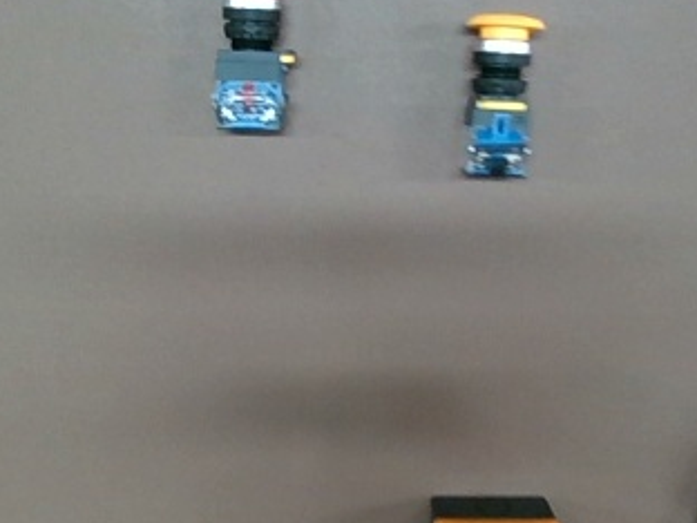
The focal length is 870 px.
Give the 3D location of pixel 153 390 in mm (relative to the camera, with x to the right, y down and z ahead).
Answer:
(-115, 76, 505)

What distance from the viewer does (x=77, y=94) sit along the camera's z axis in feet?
1.557

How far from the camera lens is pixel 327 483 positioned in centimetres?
51.5

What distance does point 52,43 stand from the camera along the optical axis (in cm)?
47.0

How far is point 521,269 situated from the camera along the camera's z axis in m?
0.490

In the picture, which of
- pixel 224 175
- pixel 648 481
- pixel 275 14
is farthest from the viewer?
pixel 648 481

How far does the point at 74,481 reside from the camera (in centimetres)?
51.7

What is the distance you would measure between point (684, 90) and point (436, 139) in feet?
0.443

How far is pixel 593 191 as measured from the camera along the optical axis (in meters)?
0.481

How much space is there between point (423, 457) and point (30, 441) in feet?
0.777

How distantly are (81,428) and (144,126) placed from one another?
0.182 m

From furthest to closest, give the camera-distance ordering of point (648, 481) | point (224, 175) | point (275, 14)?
point (648, 481) > point (224, 175) > point (275, 14)

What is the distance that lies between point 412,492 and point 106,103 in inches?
11.22

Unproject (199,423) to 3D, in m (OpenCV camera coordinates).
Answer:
(-0.089, 0.097, 0.509)

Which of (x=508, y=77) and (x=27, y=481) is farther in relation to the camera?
(x=27, y=481)

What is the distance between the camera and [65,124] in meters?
0.477

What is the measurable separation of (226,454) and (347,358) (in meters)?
0.094

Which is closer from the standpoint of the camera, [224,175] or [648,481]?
[224,175]

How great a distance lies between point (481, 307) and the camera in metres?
0.494

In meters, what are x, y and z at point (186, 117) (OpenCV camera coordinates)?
(-0.088, -0.077, 0.476)

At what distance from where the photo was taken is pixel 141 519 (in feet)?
1.709

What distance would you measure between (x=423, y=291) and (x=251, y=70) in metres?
0.154

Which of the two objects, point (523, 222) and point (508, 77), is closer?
point (508, 77)
